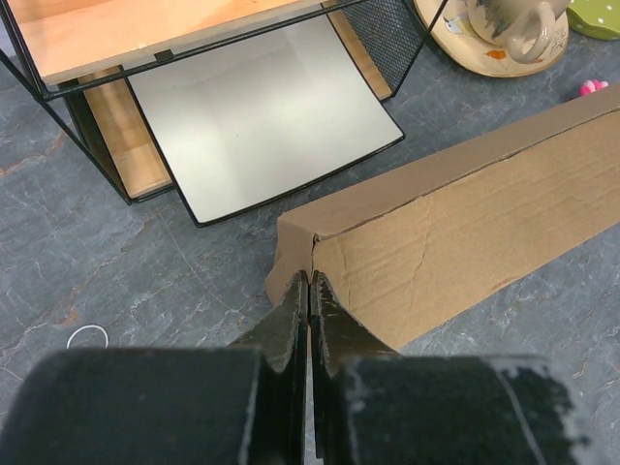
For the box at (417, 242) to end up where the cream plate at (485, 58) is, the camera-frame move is 153 millimetres right, 212 millimetres up and 264 millimetres forward.
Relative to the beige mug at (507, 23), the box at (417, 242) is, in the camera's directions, 157 millimetres left, 230 millimetres down and 221 millimetres back.
